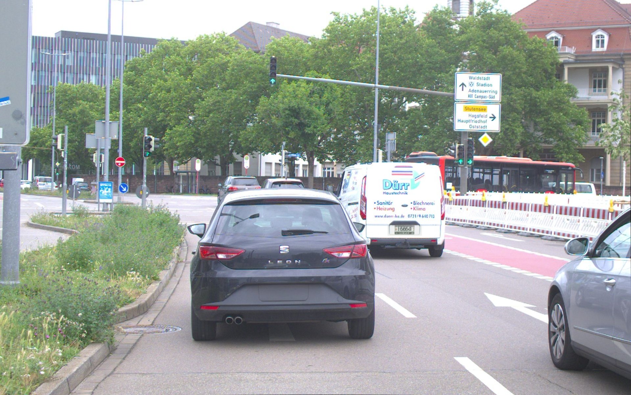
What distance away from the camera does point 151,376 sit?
8812 mm

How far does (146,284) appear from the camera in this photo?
48.2 feet

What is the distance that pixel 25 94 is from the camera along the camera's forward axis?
1100 centimetres

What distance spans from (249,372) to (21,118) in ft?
12.4

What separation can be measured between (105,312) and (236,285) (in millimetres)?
1153

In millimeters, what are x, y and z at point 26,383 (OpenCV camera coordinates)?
(-1909, 1253, 7493)

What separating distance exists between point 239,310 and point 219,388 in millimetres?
1445

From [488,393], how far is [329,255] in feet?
7.28

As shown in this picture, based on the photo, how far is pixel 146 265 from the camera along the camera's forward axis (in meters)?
15.9

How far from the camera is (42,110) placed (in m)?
11.0

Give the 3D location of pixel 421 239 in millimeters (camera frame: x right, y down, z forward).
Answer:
(2158, 906, 22541)

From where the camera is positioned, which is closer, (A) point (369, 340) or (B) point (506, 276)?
(A) point (369, 340)

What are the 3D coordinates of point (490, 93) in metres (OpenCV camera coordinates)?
(7.23, -4.03, 45.86)

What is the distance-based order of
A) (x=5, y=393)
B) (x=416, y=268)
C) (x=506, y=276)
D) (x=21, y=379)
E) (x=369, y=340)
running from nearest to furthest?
(x=5, y=393) < (x=21, y=379) < (x=369, y=340) < (x=506, y=276) < (x=416, y=268)

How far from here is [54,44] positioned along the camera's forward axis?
36.3 ft

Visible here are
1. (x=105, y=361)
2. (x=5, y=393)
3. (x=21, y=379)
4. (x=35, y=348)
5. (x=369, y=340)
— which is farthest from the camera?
(x=369, y=340)

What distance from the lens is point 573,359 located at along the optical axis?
8702mm

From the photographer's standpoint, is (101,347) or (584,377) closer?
(584,377)

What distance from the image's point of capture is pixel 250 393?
795 cm

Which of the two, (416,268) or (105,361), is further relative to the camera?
(416,268)

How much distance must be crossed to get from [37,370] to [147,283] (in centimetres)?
708

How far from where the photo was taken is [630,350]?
7.32 meters

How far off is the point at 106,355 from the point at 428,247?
1412 cm
